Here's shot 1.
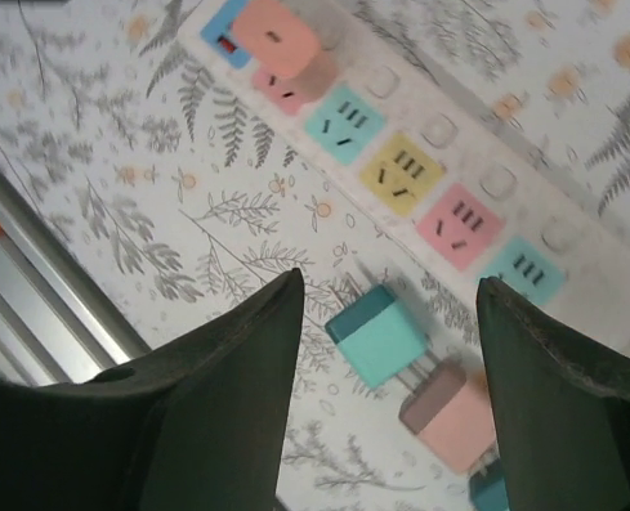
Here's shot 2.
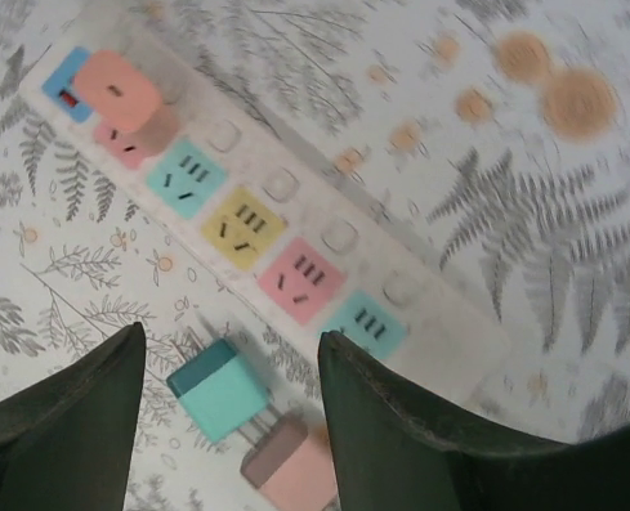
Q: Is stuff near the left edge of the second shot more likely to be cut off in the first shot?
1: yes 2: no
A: 2
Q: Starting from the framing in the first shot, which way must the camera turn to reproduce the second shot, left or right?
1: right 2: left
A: 1
